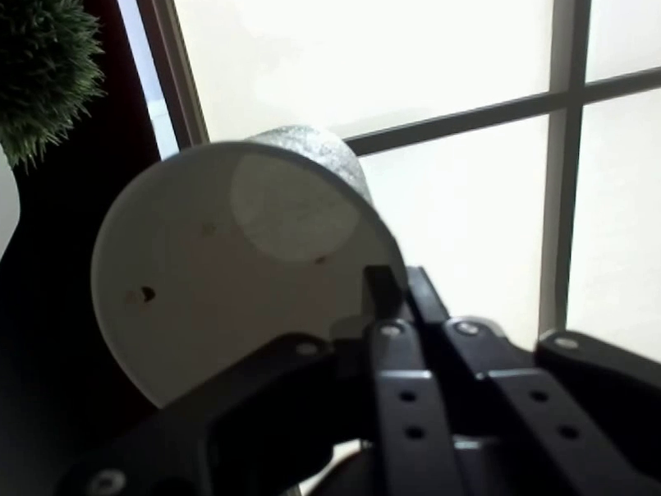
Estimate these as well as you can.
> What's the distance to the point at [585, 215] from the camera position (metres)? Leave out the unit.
1.778
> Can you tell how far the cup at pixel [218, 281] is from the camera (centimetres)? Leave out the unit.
20.6
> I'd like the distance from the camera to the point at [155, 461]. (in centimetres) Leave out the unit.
8.9
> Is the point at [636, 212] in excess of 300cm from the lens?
No.
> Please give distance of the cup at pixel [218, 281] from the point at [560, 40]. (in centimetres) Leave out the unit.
147.4
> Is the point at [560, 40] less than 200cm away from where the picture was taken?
Yes.
